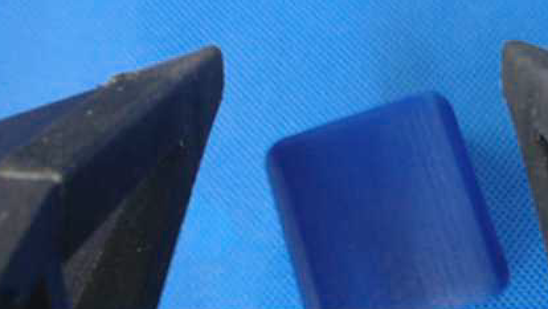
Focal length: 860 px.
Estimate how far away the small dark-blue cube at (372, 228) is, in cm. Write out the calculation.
Real size ~ 3.8 cm
Edge pixels: (290, 254), (482, 194)
Apparent size = sqrt((482 - 290)**2 + (254 - 194)**2) = 201 px
Distance from the camera = focal length * real size / apparent size = 860 * 3.8 / 201 = 16.3 cm
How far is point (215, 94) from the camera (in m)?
0.15
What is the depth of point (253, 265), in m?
0.20
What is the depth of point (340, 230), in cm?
16.0
